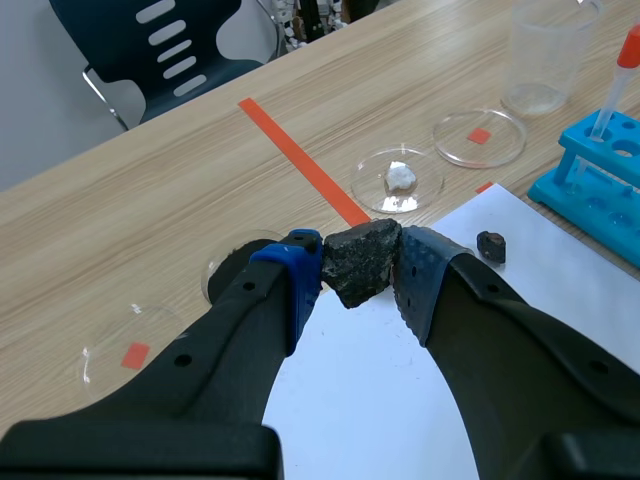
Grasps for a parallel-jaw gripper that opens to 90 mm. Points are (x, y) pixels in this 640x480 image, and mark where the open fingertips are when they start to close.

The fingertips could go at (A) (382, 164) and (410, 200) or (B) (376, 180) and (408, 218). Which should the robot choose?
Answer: A

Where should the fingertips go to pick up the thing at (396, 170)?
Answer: [[374, 180], [426, 178]]

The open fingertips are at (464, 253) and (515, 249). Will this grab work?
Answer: Yes

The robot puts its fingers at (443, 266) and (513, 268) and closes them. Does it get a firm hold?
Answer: No

